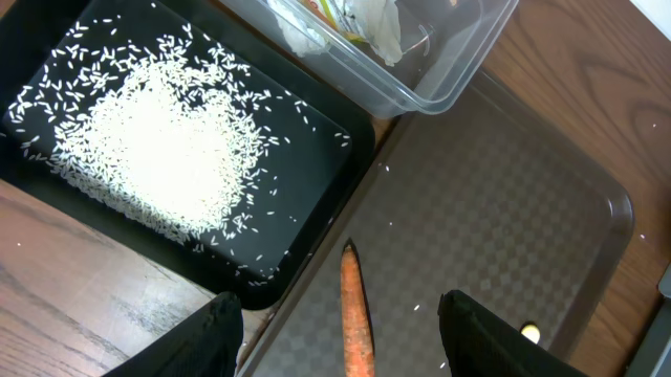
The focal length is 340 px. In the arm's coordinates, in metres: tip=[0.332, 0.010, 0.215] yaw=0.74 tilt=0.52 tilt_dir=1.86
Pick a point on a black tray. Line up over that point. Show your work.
Black tray: at (322, 168)
Where the gripper would land: (278, 227)
Error right in the picture: about 0.041 m
Error up in the picture: about 0.055 m
Picture right, in the arm's axes = (cos(yaw), sin(yaw)) = (cos(0.74), sin(0.74)) = (0.738, 0.674)
Picture up, in the arm's axes = (-sin(yaw), cos(yaw)) = (-0.674, 0.738)
Move = error right * picture right + error up * picture up = 0.041 * (0.738, 0.674) + 0.055 * (-0.674, 0.738) = (-0.007, 0.068) m
New position = tip + move = (0.332, 0.010) + (-0.007, 0.068) = (0.325, 0.078) m
Length of the move = sqrt((-0.007)^2 + 0.068^2) = 0.068 m
Already lined up (within 0.02 m)? 0.068 >= 0.02, so no
